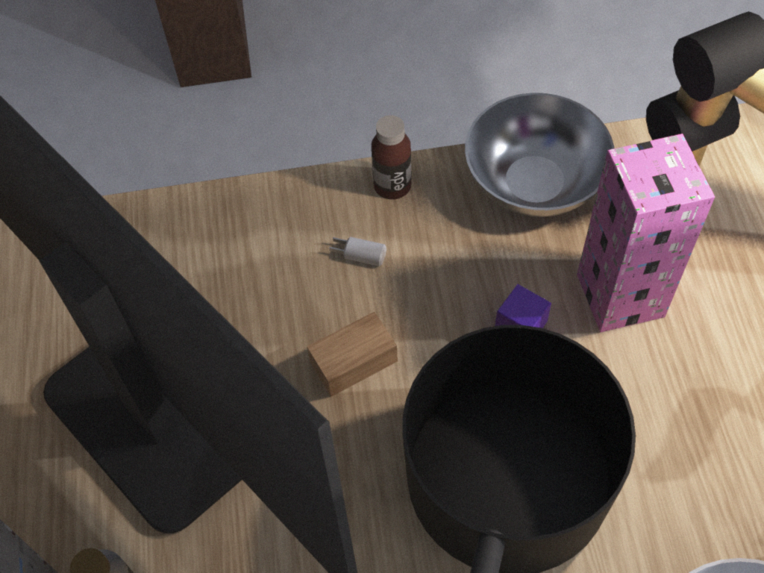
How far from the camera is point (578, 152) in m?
1.162

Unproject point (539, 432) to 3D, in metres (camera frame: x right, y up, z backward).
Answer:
(0.154, -0.142, -1.003)

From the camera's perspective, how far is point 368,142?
91.10 inches

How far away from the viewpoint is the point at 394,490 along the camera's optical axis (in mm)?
982

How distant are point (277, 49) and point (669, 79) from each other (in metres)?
0.924

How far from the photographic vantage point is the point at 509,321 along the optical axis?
3.386 feet

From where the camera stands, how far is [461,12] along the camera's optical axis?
2514 mm

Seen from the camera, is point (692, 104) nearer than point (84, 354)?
Yes

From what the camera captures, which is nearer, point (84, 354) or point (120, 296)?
point (120, 296)

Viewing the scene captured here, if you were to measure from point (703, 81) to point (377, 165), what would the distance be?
361 millimetres

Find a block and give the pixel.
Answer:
[353,354]

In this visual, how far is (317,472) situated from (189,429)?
41.8cm

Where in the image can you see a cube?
[523,309]

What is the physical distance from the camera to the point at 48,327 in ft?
3.563

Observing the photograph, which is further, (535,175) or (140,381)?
(535,175)

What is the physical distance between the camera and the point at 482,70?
2.415 m

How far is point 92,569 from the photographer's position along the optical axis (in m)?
0.847

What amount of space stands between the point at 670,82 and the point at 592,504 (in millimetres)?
1634

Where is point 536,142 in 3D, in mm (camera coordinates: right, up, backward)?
(176, 165, -1181)
